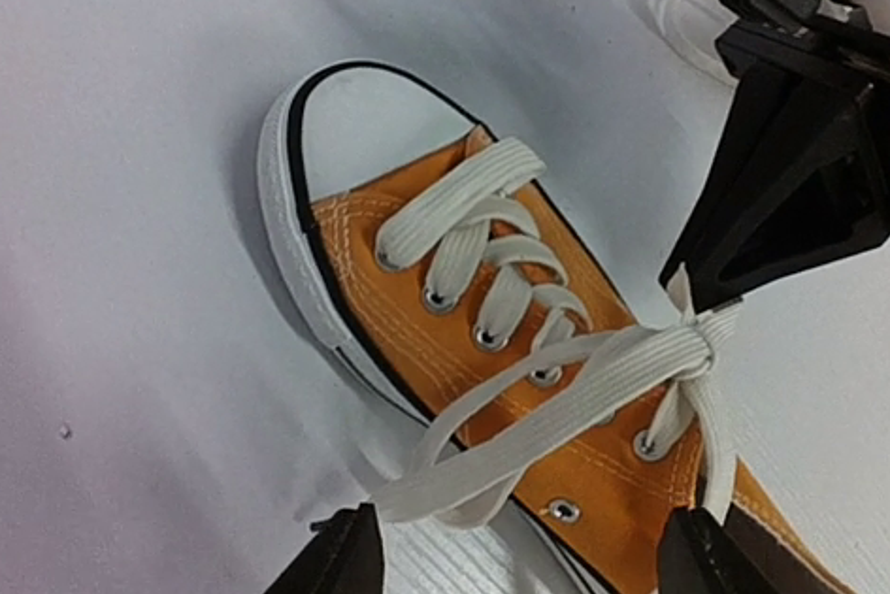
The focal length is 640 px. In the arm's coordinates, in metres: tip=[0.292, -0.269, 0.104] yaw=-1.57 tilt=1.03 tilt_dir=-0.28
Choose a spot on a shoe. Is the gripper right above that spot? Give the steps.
Shoe: at (434, 266)
Where the gripper would land: (412, 535)
Error right in the image ≈ -0.005 m (measured in the arm's xy plane; from this camera angle, the point appears right of the landing spot)
Error up in the image ≈ 0.068 m
Image right, in the arm's axes = (cos(yaw), sin(yaw)) = (cos(-1.57), sin(-1.57)) = (0.001, -1.000)
Image up, in the arm's axes = (-sin(yaw), cos(yaw)) = (1.000, 0.001)
Move = error right · image right + error up · image up = -0.005 · (0.001, -1.000) + 0.068 · (1.000, 0.001) = (0.068, 0.005) m
Goal = tip + move = (0.292, -0.269) + (0.068, 0.005) = (0.360, -0.264) m
Distance to move = √(0.068² + 0.005²) = 0.068 m
Lined up (within 0.02 m)? 0.068 ≥ 0.02, so no
